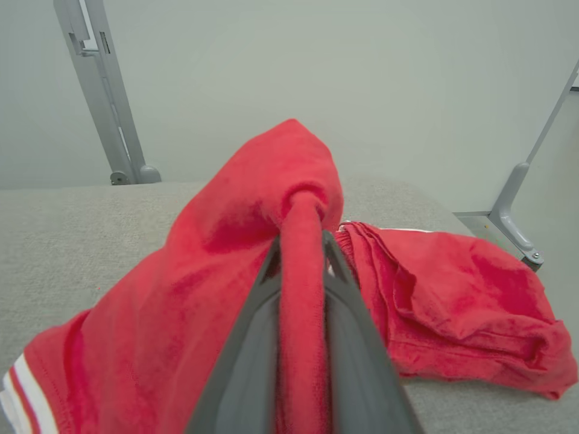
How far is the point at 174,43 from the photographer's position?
539 mm

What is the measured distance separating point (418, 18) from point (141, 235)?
2.056ft

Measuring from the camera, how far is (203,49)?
552 millimetres

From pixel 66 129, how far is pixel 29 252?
0.463m

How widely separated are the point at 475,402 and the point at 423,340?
55 millimetres

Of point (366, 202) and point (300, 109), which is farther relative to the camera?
point (300, 109)

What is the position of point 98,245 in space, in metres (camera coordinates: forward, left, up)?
(0.264, 0.170, -0.025)

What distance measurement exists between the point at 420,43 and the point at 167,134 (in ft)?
1.830

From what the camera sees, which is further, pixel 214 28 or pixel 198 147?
pixel 198 147

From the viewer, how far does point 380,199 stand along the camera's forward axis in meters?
0.351

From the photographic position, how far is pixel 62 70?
53.4 centimetres

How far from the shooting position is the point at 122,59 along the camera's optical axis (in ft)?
1.784

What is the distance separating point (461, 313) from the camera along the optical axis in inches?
6.59

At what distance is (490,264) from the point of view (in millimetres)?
195

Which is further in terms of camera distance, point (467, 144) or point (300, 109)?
point (467, 144)

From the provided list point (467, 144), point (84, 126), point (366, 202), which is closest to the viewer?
point (366, 202)

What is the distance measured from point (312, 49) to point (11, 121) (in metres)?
0.613

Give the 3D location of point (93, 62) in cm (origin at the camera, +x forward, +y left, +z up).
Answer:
(53.6, 36.1, 28.4)

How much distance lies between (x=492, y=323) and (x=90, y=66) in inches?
27.49

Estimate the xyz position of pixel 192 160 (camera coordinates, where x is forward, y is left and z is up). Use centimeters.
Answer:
(68.5, 22.2, 13.2)

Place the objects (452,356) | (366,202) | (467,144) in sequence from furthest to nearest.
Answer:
(467,144) > (366,202) > (452,356)

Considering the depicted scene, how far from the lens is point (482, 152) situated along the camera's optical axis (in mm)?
762

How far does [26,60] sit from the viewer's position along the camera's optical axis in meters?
0.515
